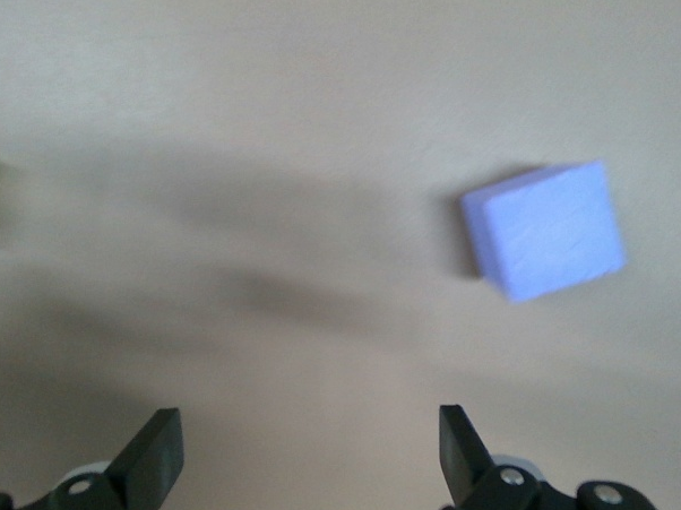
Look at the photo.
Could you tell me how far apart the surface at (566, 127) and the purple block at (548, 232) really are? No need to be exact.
I get 9 cm.
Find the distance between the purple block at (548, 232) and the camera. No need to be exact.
Estimated at 23 cm.
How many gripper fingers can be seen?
Two gripper fingers can be seen.
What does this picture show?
A blue-violet block rests on a plain pale surface, with two black gripper fingers at the bottom edge and soft shadows on the left.
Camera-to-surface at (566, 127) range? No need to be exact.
I'd estimate 27 cm.
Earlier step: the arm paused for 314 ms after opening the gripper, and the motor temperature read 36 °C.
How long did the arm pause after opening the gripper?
The arm paused for 314 ms.
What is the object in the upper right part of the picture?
A blue-violet block
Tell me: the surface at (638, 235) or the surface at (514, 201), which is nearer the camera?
The surface at (514, 201) is closer.
